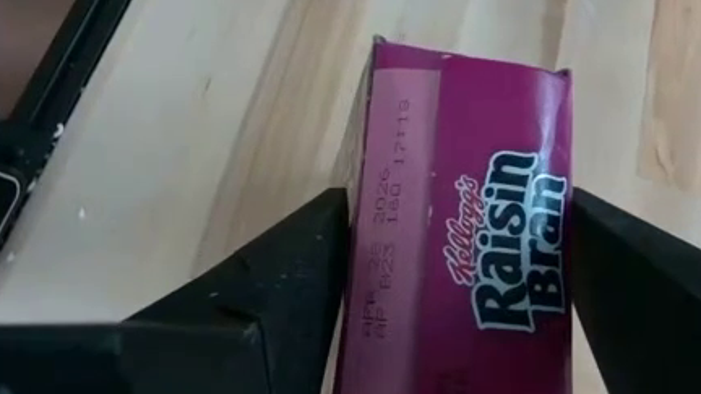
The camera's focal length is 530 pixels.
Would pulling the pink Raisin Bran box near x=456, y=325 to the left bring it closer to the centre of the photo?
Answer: yes
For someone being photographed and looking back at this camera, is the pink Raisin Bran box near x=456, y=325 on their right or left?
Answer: left
